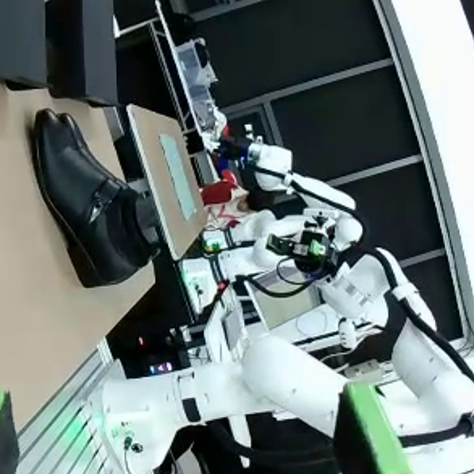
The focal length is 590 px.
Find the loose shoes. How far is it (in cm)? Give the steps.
Position in the image: (88, 196)
Opposite edges: (50, 210), (120, 178)
Span in pixels = sqrt((120 - 50)^2 + (210 - 178)^2) = 77 px
Actual span ≈ 11.2 cm
Depth = focal length * actual span / span in pixels = 590 * 11.2 / 77 = 85.8 cm
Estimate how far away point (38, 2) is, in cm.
71.9
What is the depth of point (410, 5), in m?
4.037
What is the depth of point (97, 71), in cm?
99.0
